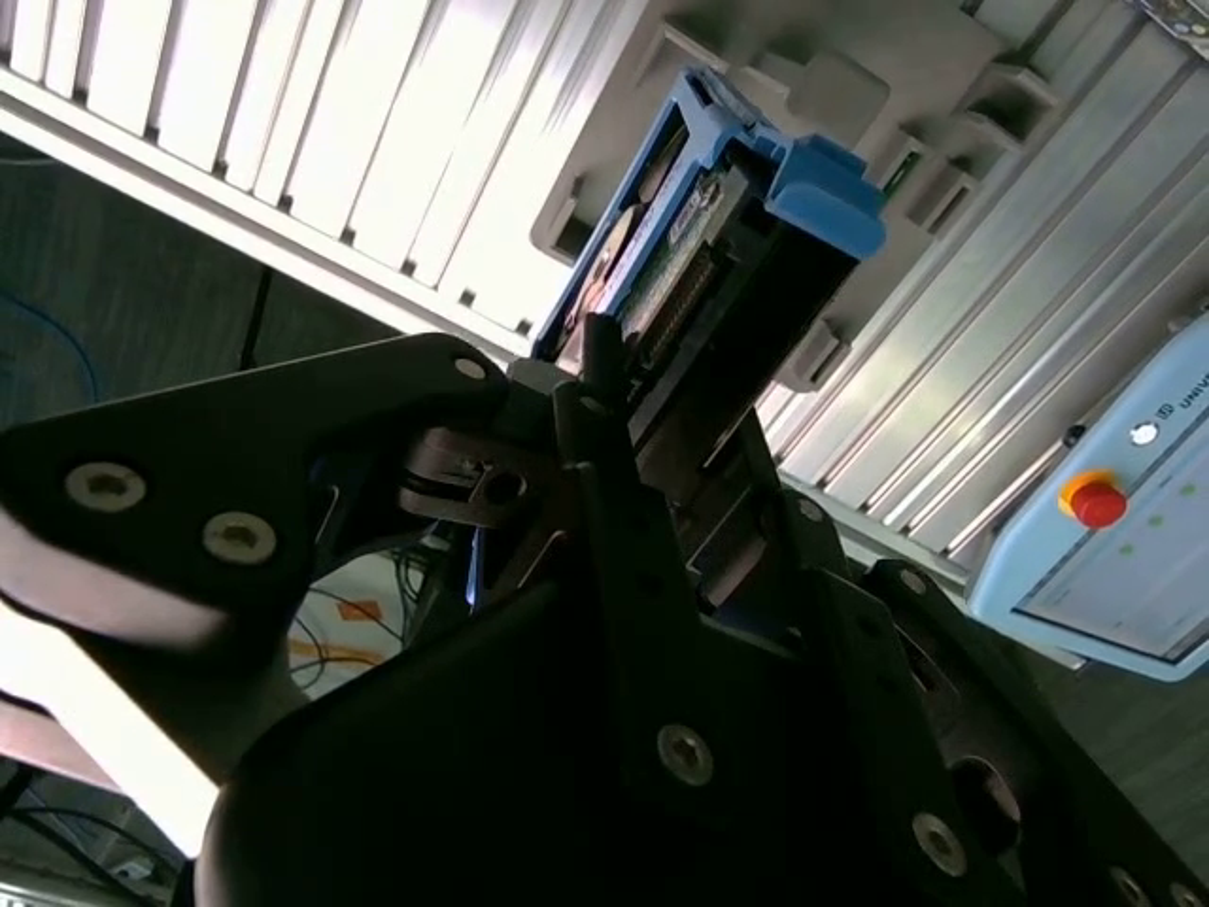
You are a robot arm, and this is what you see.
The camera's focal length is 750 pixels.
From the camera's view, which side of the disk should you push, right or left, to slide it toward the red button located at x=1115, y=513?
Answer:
left
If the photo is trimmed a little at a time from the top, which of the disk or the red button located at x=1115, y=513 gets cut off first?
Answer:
the disk
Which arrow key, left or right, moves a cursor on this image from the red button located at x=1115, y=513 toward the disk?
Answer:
left
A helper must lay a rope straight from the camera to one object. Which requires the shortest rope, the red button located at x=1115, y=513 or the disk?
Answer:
the disk
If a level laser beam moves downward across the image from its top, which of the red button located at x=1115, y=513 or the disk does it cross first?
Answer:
the disk
